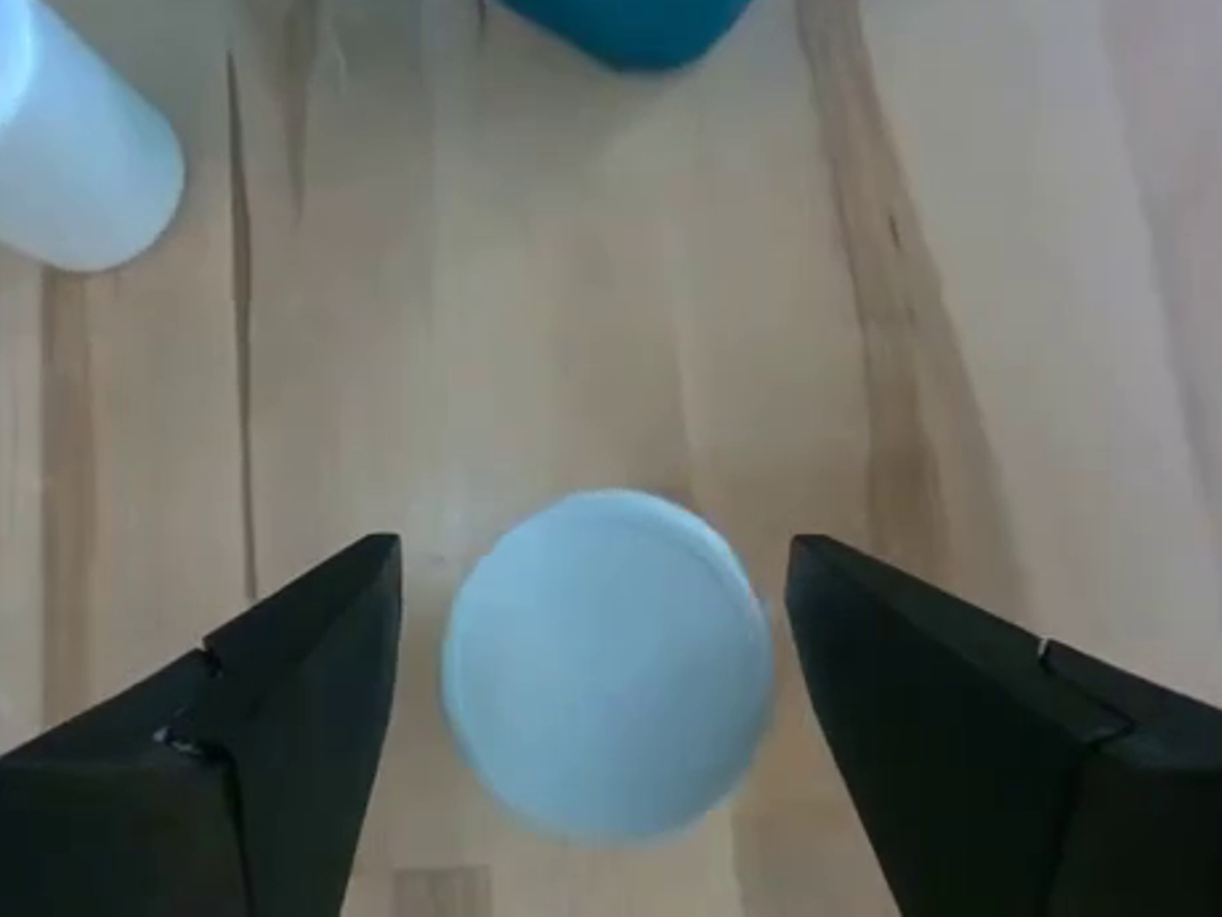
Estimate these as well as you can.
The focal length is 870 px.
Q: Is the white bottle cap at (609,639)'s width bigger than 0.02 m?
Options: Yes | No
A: Yes
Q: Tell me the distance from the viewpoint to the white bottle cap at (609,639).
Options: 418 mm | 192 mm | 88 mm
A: 88 mm
